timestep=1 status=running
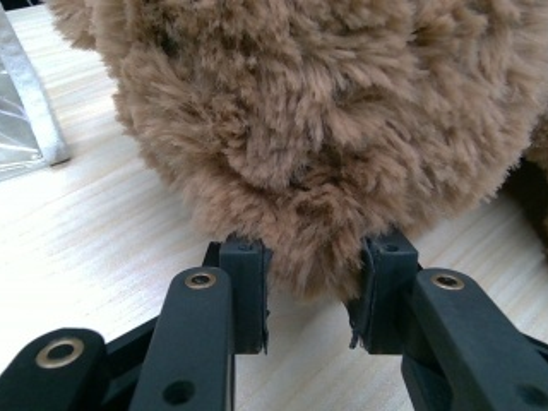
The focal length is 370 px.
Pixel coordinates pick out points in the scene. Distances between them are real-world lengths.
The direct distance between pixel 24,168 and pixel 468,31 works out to 189 millimeters.
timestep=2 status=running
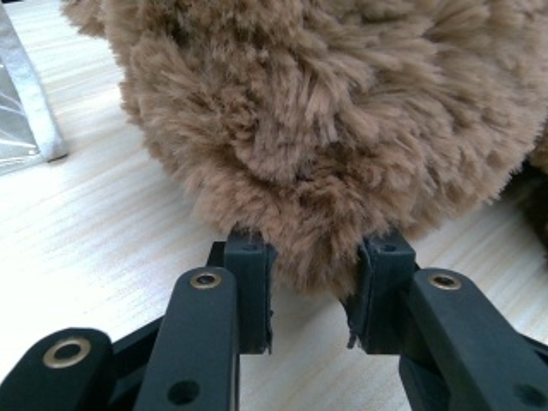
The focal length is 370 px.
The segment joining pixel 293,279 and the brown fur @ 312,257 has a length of 8 millimeters.
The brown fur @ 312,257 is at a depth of 86 millimeters.
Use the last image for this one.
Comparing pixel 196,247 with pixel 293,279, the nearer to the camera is pixel 293,279.
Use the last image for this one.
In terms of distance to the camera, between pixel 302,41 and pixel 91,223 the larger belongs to pixel 91,223.
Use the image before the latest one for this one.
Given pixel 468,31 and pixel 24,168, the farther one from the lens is pixel 24,168.
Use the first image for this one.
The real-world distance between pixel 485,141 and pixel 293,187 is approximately 46 millimeters.
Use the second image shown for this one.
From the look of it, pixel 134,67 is 80 millimeters from the camera.
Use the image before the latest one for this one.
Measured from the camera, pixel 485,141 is 84 millimeters away.
